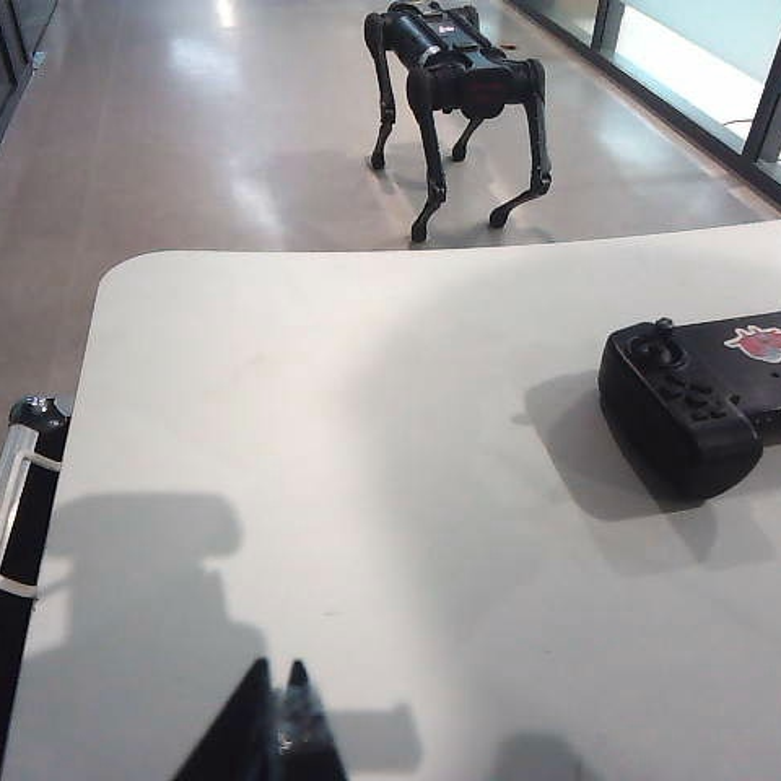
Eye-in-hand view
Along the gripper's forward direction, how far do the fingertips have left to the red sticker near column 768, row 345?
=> 13 inches from the fingertips.
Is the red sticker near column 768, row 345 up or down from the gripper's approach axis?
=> Move the gripper down.
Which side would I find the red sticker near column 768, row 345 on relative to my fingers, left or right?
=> That's right.
